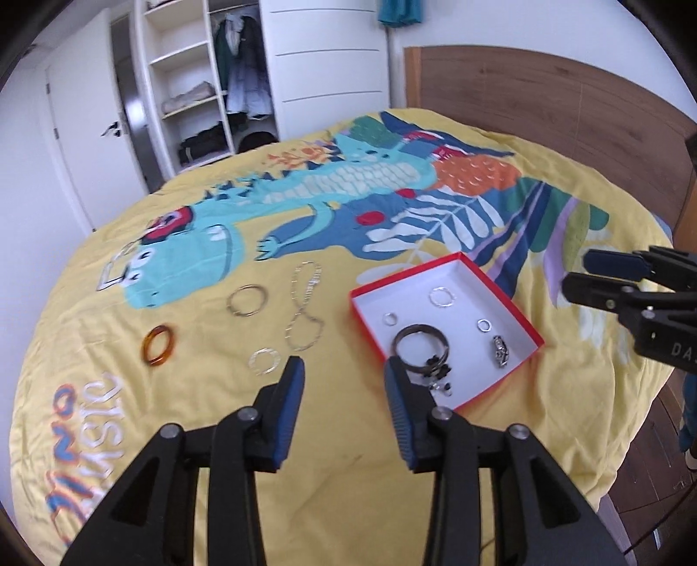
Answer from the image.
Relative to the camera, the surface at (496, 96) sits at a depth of 728mm.
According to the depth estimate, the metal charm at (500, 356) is 309mm from the camera.
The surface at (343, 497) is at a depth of 218mm.
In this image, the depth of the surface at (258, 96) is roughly 1125mm.
